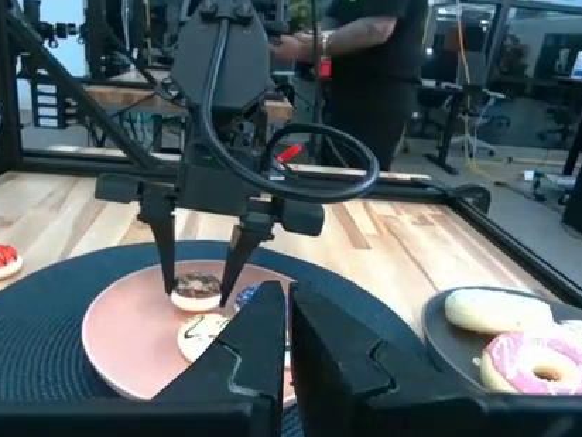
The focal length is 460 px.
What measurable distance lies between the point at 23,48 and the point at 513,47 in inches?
170.50

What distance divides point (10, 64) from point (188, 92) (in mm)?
571

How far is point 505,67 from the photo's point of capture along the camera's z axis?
4.198 m

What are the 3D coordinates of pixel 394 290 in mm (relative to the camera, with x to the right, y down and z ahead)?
(109, 77, 500)

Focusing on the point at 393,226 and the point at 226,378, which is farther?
the point at 393,226

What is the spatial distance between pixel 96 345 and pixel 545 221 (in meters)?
3.708

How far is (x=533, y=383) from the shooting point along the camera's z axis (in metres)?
0.335

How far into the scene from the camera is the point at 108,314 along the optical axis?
0.353m

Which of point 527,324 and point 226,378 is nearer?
point 226,378

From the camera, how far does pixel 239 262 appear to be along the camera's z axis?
383 millimetres

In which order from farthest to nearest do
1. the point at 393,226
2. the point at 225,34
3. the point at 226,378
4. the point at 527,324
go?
the point at 393,226 → the point at 527,324 → the point at 225,34 → the point at 226,378

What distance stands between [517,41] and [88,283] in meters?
4.553

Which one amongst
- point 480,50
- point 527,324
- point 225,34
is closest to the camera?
point 225,34

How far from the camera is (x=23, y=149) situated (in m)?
0.754

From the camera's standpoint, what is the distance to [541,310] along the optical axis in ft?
1.344

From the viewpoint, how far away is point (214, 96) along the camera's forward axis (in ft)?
0.947

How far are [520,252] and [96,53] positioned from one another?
2.229m

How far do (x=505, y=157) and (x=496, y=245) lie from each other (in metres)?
4.145

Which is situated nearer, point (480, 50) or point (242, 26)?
point (242, 26)

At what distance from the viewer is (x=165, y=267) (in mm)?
379

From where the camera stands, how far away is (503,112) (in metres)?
4.300

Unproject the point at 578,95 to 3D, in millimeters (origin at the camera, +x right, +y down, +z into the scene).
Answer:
(2436, -1043, 4133)

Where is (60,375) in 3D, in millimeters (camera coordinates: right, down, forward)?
(-163, 111, 308)
